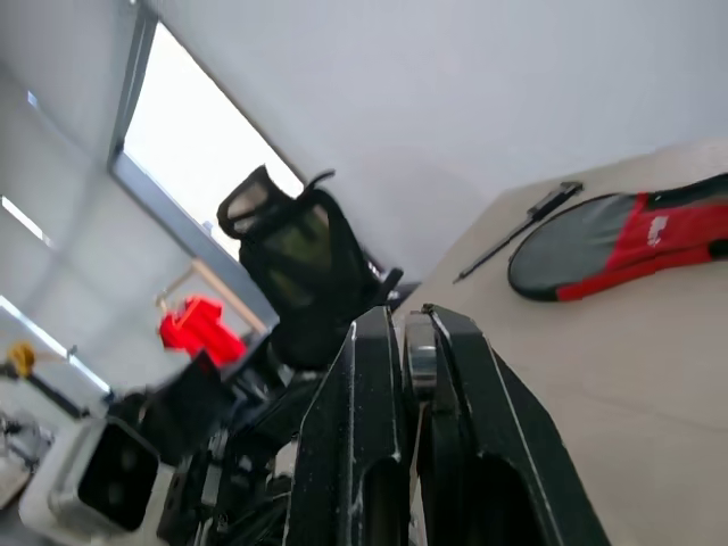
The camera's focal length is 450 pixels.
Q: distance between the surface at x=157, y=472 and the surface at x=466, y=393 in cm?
About 19.3 cm.

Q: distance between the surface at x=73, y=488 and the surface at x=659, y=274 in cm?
About 44.7 cm.

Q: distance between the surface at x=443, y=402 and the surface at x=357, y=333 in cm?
About 2.1 cm.

